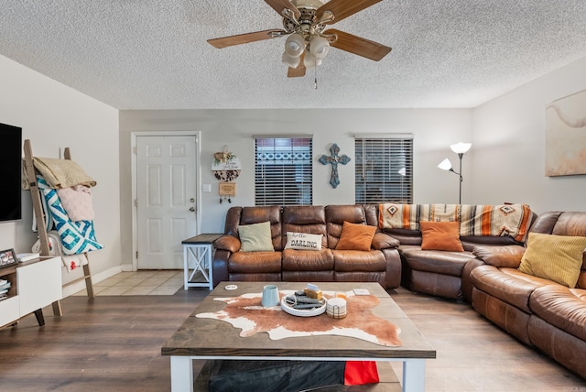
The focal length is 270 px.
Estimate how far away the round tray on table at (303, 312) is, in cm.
158.0
